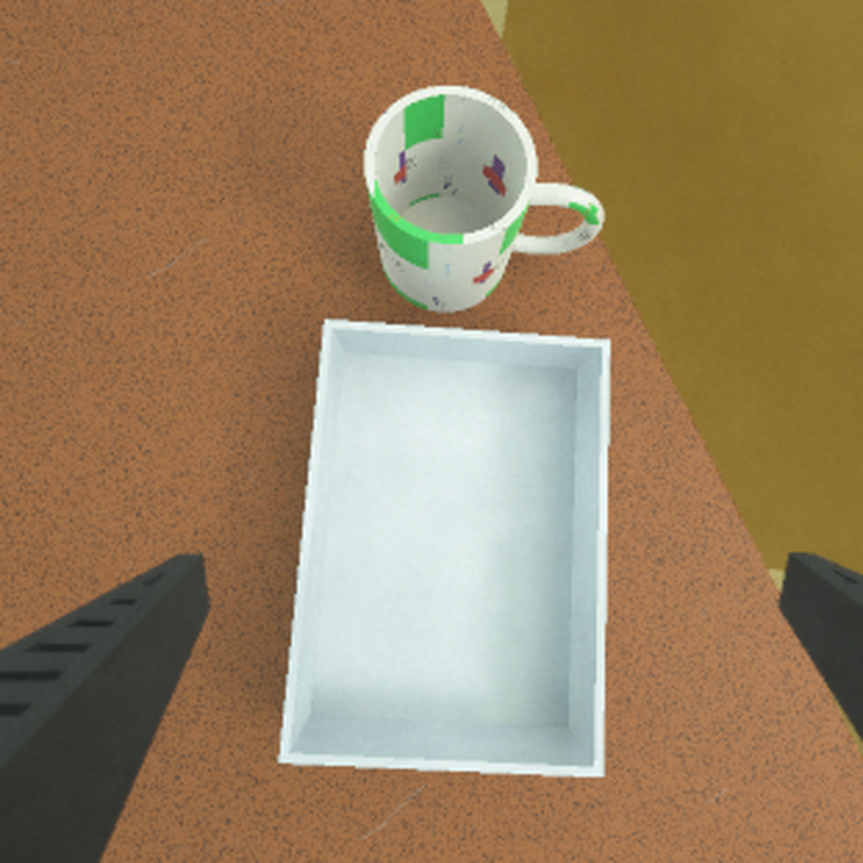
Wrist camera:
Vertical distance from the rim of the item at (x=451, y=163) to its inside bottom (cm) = 9.3cm
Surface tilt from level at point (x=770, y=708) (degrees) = 0 degrees
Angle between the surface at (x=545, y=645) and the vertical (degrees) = 90 degrees
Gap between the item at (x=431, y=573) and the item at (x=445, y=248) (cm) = 2.5cm
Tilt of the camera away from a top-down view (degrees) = 7 degrees
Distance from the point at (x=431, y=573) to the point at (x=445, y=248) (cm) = 17.5cm
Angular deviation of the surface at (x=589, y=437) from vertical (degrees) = 2 degrees
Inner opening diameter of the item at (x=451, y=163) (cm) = 6.9cm
